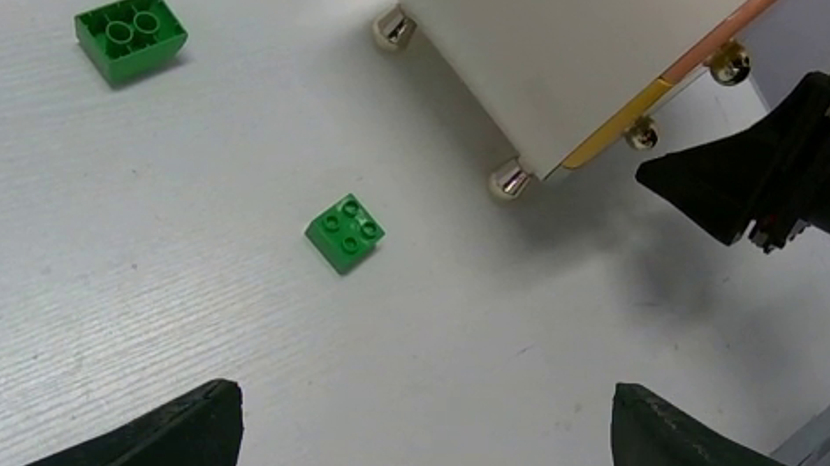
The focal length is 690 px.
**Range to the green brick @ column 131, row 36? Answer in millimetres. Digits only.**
369

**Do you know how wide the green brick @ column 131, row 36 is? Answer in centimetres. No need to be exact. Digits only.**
5

